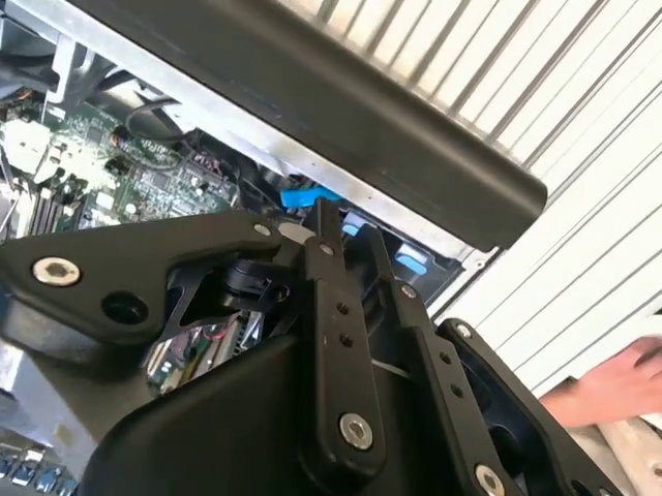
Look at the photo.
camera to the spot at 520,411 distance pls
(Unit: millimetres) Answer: approximately 93 mm
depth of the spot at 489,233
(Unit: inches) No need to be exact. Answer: approximately 7 in
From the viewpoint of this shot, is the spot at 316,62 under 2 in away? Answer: no
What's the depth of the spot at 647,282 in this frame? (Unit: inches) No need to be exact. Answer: approximately 15 in
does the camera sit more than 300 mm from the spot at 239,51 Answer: no
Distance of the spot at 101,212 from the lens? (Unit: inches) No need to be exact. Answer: approximately 14 in
